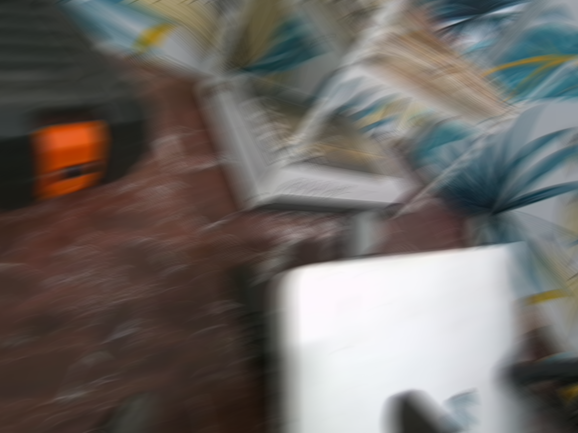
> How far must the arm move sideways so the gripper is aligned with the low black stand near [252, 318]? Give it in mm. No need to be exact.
The left/right gap between the gripper fingers and the low black stand near [252, 318] measures 13 mm left.
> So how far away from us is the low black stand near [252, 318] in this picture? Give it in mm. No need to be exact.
In this image, the depth of the low black stand near [252, 318] is roughly 270 mm.
